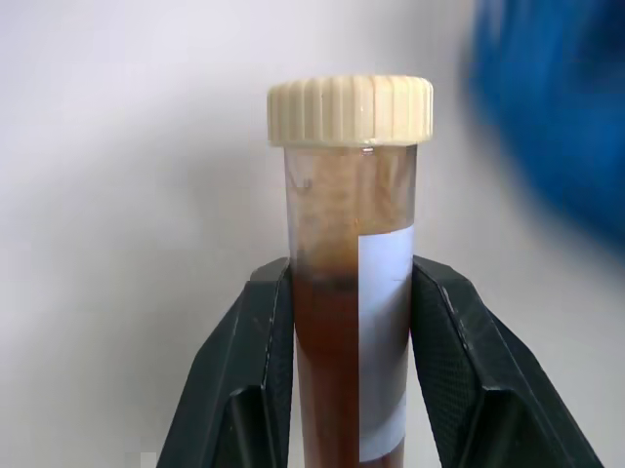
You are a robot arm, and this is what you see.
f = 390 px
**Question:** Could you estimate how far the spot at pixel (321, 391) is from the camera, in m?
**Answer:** 0.09 meters

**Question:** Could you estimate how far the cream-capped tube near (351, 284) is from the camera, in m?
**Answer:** 0.08 meters

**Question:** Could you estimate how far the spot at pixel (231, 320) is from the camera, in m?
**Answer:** 0.07 meters

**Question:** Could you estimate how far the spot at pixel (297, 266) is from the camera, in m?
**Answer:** 0.09 meters

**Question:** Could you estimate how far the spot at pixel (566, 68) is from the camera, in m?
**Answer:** 0.13 meters

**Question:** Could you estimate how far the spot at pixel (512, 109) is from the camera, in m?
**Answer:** 0.14 meters

